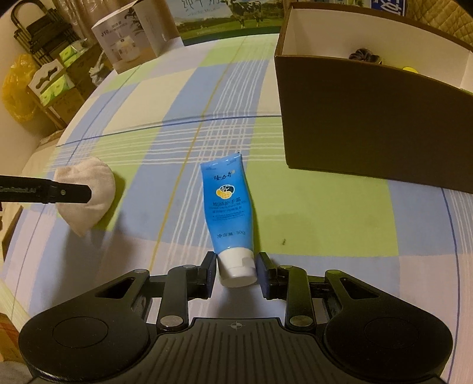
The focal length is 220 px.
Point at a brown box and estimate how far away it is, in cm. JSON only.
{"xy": [357, 118], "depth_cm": 13.8}
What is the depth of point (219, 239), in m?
0.152
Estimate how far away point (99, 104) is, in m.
0.426
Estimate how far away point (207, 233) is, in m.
0.202
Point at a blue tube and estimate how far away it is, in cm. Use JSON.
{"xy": [227, 204], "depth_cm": 17.1}
